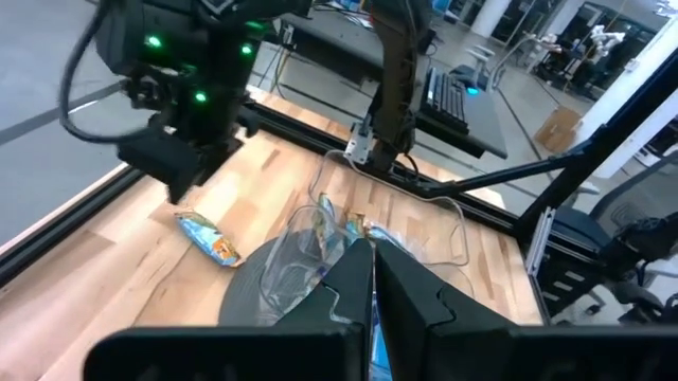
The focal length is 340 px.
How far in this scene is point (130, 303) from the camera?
1.270 feet

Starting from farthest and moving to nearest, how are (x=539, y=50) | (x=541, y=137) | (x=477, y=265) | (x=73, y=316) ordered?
(x=539, y=50)
(x=541, y=137)
(x=477, y=265)
(x=73, y=316)

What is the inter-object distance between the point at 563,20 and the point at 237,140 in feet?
18.623

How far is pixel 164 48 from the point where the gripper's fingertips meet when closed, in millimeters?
247

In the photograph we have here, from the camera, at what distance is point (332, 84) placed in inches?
131.23

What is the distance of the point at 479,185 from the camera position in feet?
2.397

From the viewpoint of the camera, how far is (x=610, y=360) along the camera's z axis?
0.117 feet

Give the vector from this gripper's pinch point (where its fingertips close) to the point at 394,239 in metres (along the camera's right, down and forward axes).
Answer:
(0.086, 0.065, 0.521)

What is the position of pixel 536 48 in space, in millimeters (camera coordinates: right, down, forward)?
(2772, -2076, 4844)

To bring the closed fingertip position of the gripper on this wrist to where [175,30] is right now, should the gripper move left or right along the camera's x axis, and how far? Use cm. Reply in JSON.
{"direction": "left", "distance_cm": 13.7}

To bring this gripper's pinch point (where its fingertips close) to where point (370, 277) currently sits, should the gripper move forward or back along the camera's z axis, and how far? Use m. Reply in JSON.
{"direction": "back", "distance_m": 0.032}

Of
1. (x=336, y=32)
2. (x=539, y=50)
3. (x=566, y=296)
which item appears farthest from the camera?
(x=539, y=50)

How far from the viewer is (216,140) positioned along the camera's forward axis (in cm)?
35.2

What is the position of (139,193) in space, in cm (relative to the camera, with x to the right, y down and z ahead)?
(-30.1, -0.1, 50.6)

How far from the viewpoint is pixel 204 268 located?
454 mm

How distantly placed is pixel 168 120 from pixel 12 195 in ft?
4.943

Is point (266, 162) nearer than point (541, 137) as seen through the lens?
Yes

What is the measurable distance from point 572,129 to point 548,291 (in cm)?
350.7

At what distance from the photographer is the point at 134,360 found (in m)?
0.036

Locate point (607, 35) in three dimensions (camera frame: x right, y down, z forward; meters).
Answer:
(3.399, -2.028, 4.344)

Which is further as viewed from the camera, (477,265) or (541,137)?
(541,137)

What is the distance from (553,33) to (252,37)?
570.9 centimetres

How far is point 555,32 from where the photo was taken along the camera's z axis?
4.670m

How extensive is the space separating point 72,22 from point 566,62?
5.584 metres

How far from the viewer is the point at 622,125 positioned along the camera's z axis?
608 millimetres

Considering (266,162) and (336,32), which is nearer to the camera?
(266,162)

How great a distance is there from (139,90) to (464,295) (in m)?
0.355
